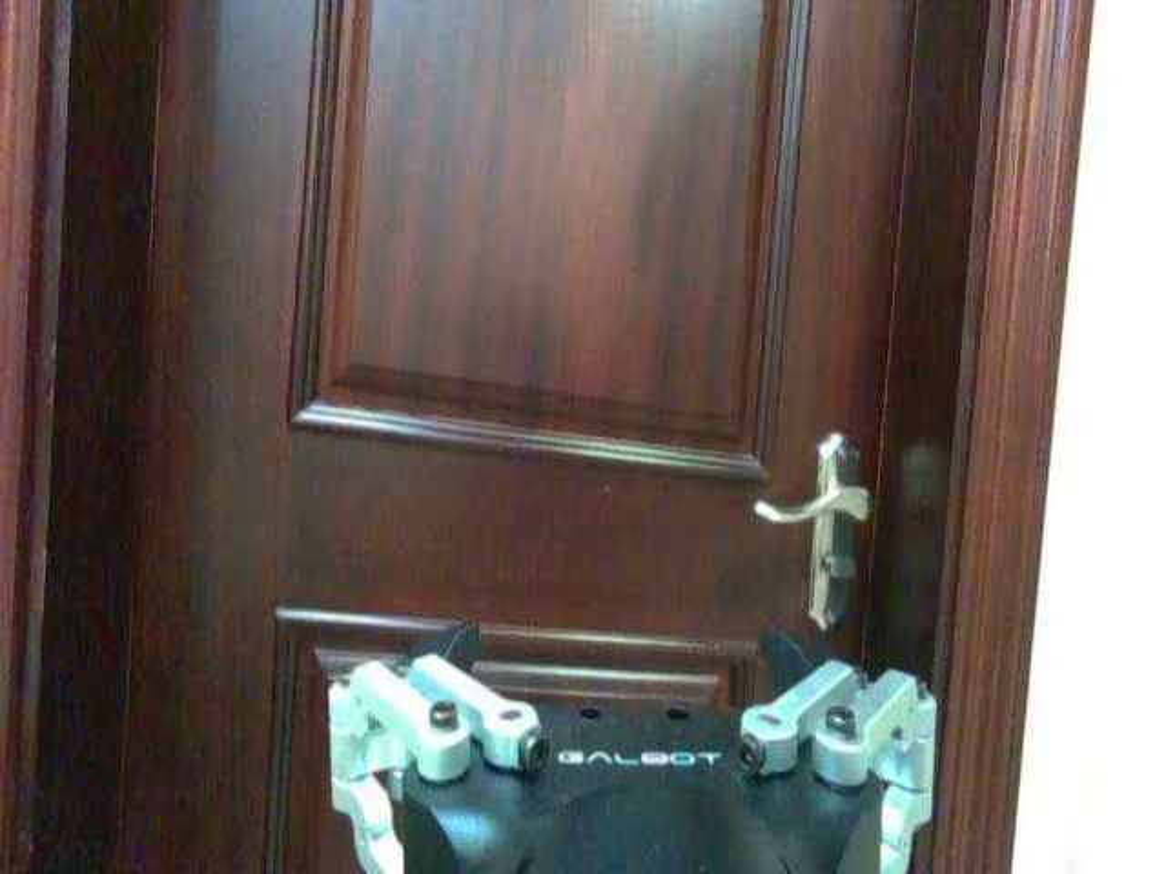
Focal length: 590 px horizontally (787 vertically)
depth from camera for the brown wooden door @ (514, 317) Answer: About 53.4cm.
